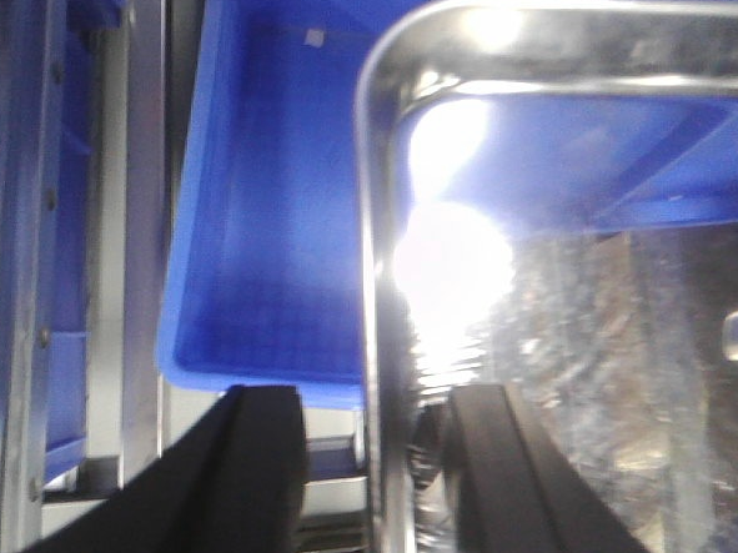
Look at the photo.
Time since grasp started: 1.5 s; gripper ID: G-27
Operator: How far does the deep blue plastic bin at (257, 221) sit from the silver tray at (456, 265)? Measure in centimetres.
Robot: Approx. 52.7 centimeters.
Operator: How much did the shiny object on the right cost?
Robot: Can't tell from the photo.
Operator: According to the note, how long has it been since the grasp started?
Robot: It has been 1.5 s since the grasp started.
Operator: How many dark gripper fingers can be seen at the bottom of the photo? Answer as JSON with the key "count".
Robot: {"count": 2}
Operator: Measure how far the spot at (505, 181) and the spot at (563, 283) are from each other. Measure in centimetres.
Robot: Approx. 3.7 centimeters.
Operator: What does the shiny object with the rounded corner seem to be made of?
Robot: Shiny metal
